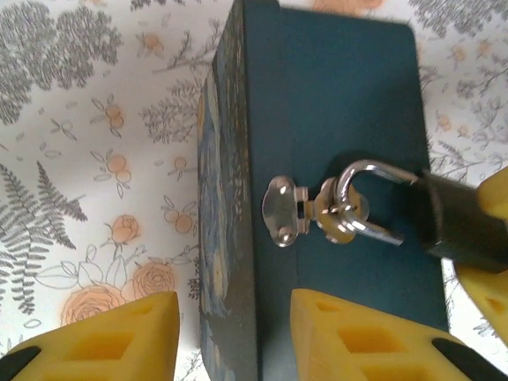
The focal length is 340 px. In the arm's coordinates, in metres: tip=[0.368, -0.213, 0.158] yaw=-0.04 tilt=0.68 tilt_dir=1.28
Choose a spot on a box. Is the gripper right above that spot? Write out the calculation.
Box: at (310, 93)
Spot straight below the gripper: (192, 273)
Error right in the image ≈ 0.034 m
Error up in the image ≈ 0.072 m
Image right, in the arm's axes = (cos(yaw), sin(yaw)) = (cos(-0.04), sin(-0.04)) = (0.999, -0.040)
Image up, in the arm's axes = (-sin(yaw), cos(yaw)) = (0.040, 0.999)
Move = error right × image right + error up × image up = 0.034 × (0.999, -0.040) + 0.072 × (0.040, 0.999) = (0.037, 0.071) m
Target = tip + move = (0.368, -0.213) + (0.037, 0.071) = (0.405, -0.142) m
Distance to move = √(0.037² + 0.071²) = 0.080 m
Lined up (within 0.02 m)? 0.080 ≥ 0.02, so no
